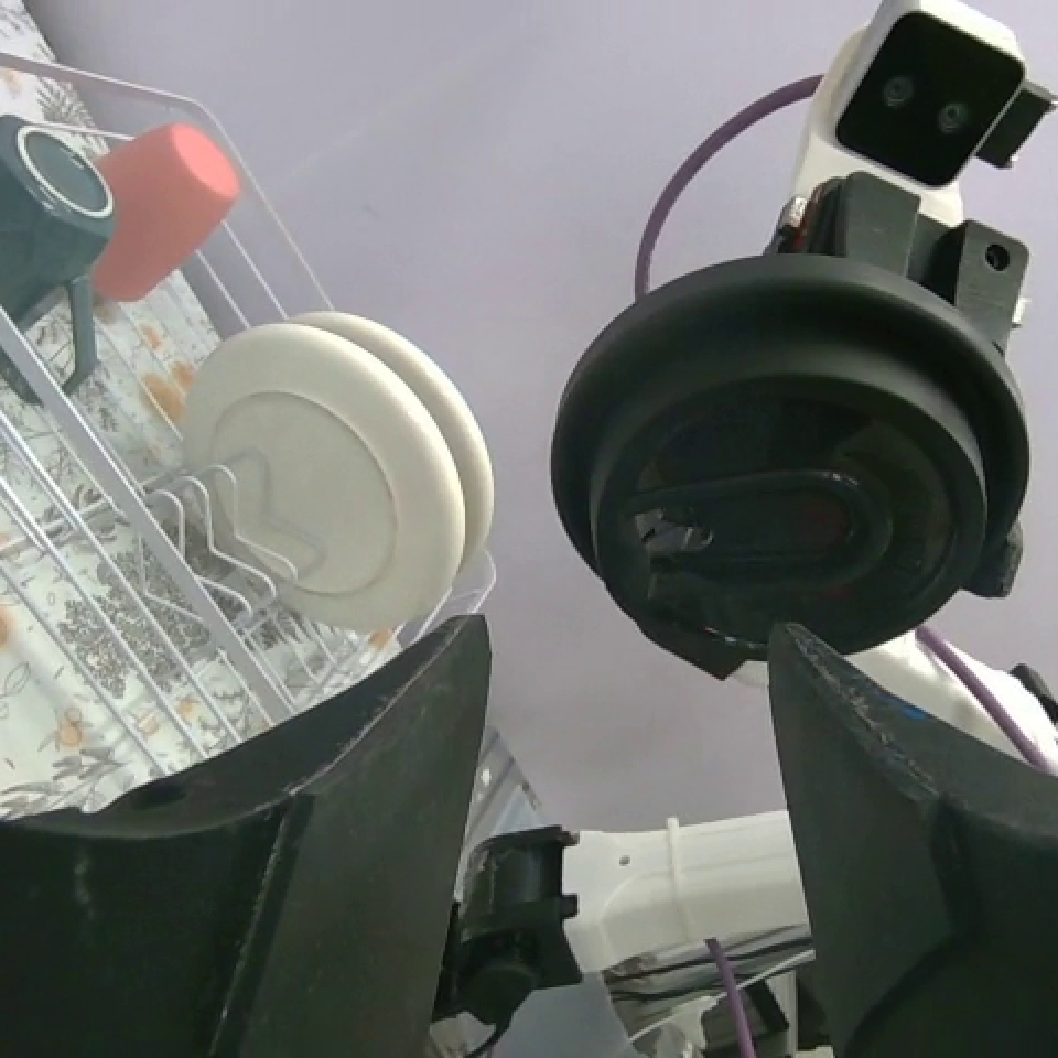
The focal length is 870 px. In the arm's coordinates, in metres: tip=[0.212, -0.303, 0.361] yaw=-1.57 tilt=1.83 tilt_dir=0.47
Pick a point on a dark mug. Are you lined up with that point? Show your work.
Dark mug: pixel (29, 219)
Where the gripper would land if it went straight down: (625, 641)
Offset right in the image: about -0.197 m
Offset up in the image: about 0.273 m
Image right, in the arm's axes = (cos(yaw), sin(yaw)) = (cos(-1.57), sin(-1.57)) = (0.001, -1.000)
Image up, in the arm's axes = (-sin(yaw), cos(yaw)) = (1.000, 0.001)
Move = offset right * image right + offset up * image up = -0.197 * (0.001, -1.000) + 0.273 * (1.000, 0.001) = (0.273, 0.197) m
Goal = tip + move = (0.212, -0.303) + (0.273, 0.197) = (0.485, -0.106) m
Length of the move = sqrt(0.273^2 + 0.197^2) = 0.337 m
Lined up (within 0.02 m)? 0.337 >= 0.02, so no
